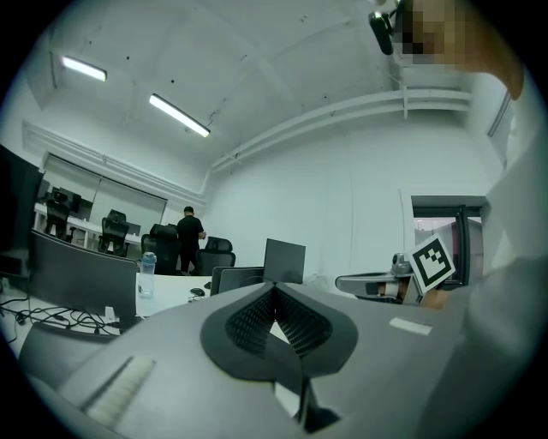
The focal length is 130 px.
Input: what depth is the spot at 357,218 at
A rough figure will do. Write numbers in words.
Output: One hundred twenty-two centimetres.
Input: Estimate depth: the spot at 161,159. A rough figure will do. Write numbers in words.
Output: Two hundred thirty-four centimetres.
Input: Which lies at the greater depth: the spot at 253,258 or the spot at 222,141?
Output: The spot at 222,141.
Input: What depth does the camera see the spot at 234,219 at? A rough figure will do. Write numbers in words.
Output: Two hundred forty-nine centimetres.
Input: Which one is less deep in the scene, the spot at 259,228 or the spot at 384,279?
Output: The spot at 384,279.
